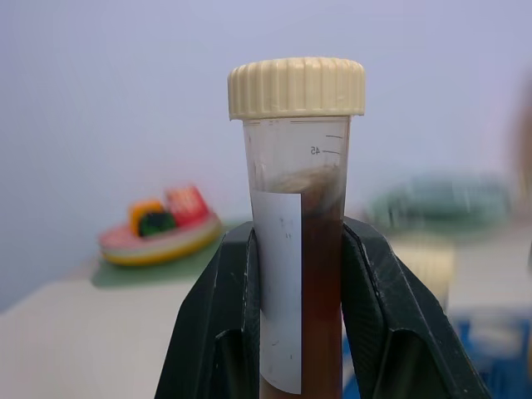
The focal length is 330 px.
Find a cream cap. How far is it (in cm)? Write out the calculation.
Location: (303, 86)
Edge pixels: (229, 90), (364, 84)
Apparent size = sqrt((364 - 229)^2 + (90 - 84)^2) = 135 px
Actual size: about 3.1 cm
Depth = focal length * actual size / apparent size = 330 * 3.1 / 135 = 7.6 cm
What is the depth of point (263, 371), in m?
0.091
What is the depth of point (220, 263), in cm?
7.3
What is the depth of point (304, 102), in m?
0.070
